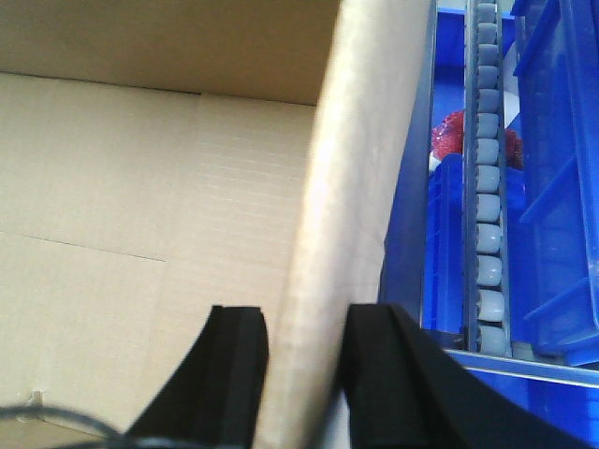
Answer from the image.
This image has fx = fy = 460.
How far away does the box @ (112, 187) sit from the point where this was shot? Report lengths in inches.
13.8 inches
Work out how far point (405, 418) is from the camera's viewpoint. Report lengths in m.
0.076 metres
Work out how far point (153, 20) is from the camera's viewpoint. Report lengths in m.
0.262 metres
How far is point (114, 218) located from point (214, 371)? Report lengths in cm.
28.7 centimetres
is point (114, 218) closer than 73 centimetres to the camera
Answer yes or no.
yes
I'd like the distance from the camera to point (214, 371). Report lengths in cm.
8.6 centimetres
